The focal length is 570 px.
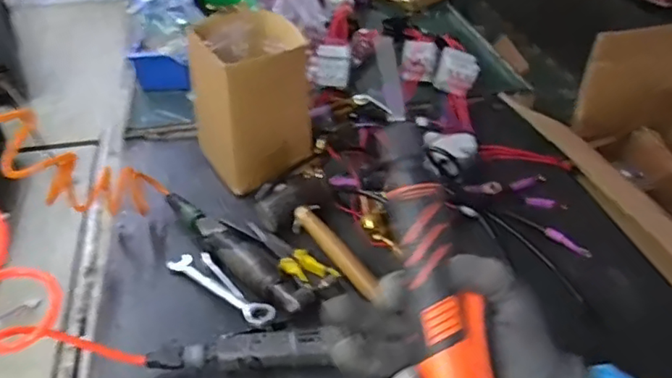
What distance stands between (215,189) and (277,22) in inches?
10.80

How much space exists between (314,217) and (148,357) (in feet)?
0.902

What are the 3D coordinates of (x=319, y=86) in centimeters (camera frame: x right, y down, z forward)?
(-3.1, -19.5, 108.8)

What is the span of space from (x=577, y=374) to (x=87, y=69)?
111.7 cm

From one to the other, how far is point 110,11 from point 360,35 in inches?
22.52

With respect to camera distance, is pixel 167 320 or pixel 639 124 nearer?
pixel 167 320

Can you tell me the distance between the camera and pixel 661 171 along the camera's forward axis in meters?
1.045

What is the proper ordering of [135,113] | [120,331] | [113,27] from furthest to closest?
[113,27], [135,113], [120,331]

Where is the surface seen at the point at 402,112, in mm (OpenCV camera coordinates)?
(118, -136, 1018)

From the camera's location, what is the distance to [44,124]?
1.050m

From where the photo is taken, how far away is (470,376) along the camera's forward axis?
1.191ft

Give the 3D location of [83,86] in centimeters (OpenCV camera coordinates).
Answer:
(-50.7, -20.6, 115.0)

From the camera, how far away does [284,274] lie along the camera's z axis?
0.729 m

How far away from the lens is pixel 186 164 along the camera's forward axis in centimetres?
93.4

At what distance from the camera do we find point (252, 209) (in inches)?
32.90

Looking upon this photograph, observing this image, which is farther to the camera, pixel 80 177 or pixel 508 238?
pixel 80 177

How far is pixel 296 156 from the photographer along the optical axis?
0.872 m

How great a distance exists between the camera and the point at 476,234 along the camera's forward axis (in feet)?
2.567

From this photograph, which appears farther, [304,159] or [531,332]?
[304,159]

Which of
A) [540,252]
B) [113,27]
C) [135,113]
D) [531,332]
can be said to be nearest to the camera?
[531,332]

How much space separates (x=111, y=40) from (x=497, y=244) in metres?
0.948

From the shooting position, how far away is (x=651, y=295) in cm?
77.5

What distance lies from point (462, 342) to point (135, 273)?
0.521m
